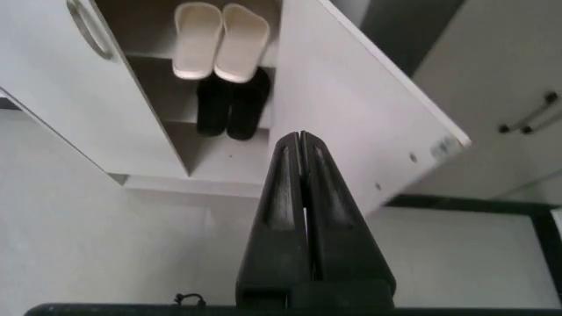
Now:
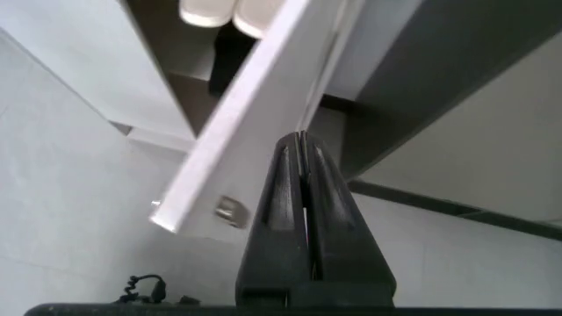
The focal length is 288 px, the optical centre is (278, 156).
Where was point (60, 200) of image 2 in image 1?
[65, 256]
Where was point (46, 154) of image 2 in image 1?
[49, 214]
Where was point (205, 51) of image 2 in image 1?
[189, 99]
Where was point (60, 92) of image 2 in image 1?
[56, 156]
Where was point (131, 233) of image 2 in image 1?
[138, 275]
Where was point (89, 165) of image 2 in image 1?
[90, 218]
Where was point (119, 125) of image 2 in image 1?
[116, 176]
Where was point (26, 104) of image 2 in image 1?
[26, 171]
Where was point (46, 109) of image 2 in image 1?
[44, 173]
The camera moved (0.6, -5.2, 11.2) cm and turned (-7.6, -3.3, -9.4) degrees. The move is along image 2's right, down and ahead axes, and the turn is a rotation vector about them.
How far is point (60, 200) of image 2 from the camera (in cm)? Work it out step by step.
Match in image 1: (65, 256)
Lens distortion: small
Corrected for the turn = (65, 256) rotated by (7.6, 3.3, 9.4) degrees = (86, 180)
Disparity in x = 86 - 60 = 26 px
Pixels from centre = 86 - 278 = -192 px
Depth = (focal length * move right - pixels from centre * move ahead) / disparity = (288 * 0.6 - (-192) * 11.2) / 26 = (172.8 - (-2150.4)) / 26 = 2323.2 / 26 = 89.4 cm
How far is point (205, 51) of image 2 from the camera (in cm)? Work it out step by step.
Match in image 1: (189, 99)
Lens distortion: small
Corrected for the turn = (189, 99) rotated by (7.6, 3.3, 9.4) degrees = (218, 46)
Disparity in x = 218 - 205 = 13 px
Pixels from centre = 218 - 278 = -60 px
Depth = (focal length * move right - pixels from centre * move ahead) / disparity = (288 * 0.6 - (-60) * 11.2) / 13 = (172.8 - (-672)) / 13 = 844.8 / 13 = 65.0 cm
